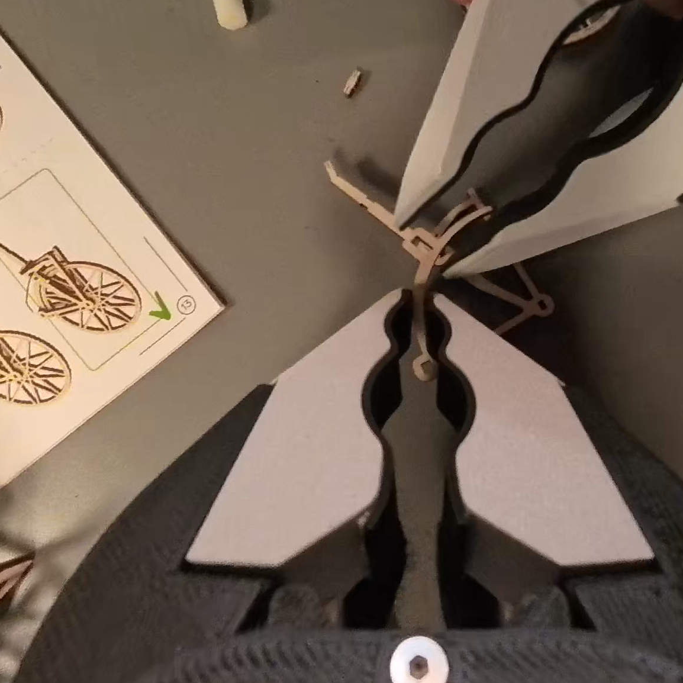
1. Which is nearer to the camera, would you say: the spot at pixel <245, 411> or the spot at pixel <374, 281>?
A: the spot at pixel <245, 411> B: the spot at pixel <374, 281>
A
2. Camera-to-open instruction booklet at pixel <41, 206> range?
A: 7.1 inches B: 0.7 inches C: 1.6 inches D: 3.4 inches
A
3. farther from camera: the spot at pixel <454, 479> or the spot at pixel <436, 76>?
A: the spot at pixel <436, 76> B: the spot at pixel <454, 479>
A
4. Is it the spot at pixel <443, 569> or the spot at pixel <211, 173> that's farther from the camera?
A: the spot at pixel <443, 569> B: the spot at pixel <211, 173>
B
